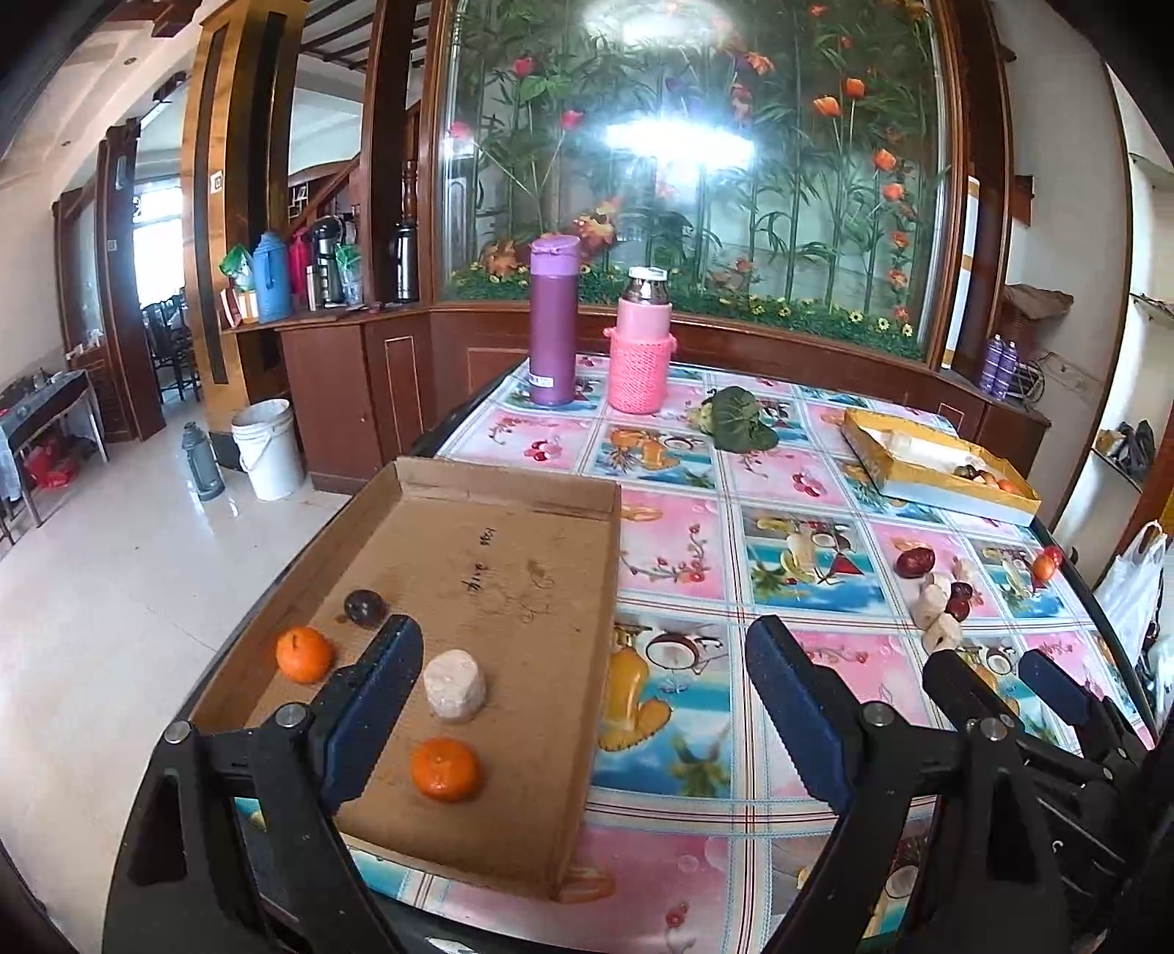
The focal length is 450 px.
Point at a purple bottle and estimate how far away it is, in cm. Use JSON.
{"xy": [552, 256], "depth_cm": 49.4}
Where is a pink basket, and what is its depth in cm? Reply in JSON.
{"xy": [637, 376], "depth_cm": 55.4}
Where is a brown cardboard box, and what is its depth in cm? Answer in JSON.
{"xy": [503, 561], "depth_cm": 33.1}
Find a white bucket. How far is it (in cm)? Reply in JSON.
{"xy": [263, 428], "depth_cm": 148.0}
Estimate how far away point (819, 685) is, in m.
0.077
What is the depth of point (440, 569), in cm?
31.8
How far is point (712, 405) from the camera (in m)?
0.511
